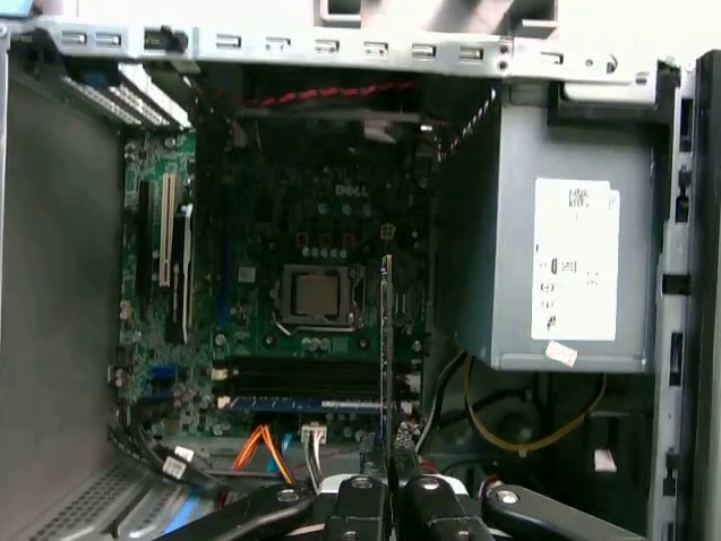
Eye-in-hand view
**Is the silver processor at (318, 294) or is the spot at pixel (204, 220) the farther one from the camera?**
The silver processor at (318, 294), I'd say.

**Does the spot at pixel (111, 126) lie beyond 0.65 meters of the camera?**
No

